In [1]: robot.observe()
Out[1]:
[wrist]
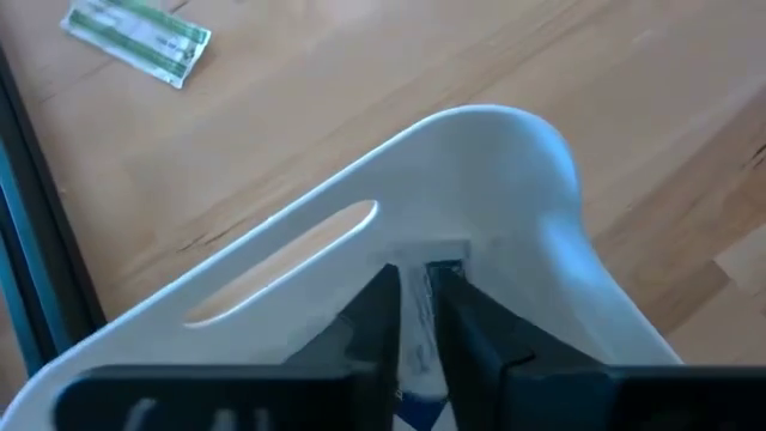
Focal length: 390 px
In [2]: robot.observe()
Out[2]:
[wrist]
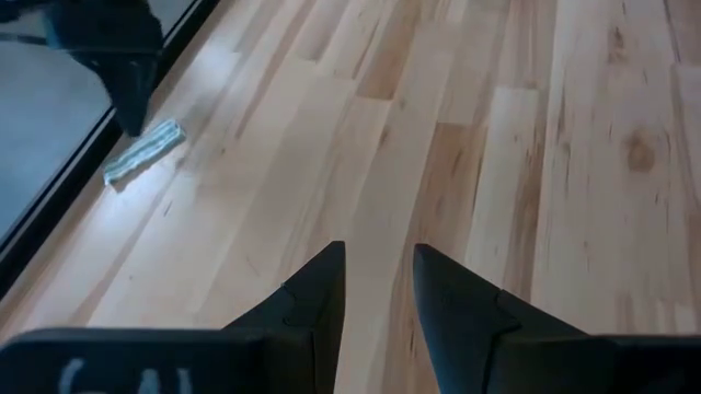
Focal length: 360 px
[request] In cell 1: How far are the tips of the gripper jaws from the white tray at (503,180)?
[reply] 3.7 cm
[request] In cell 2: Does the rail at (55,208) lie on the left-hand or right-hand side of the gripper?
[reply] left
